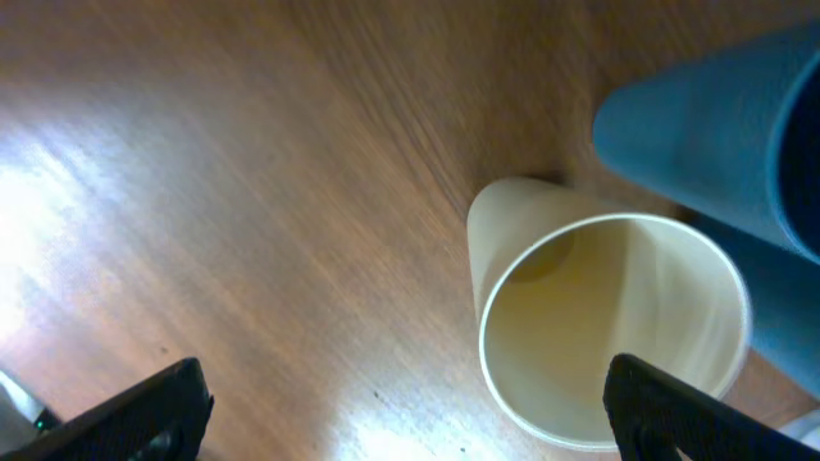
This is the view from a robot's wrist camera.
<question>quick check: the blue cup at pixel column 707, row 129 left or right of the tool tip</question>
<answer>right</answer>
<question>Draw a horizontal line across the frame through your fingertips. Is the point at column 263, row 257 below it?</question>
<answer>no</answer>
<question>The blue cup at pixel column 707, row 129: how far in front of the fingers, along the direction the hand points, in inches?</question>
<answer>3.4</answer>
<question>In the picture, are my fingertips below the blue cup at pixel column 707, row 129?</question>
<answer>yes</answer>
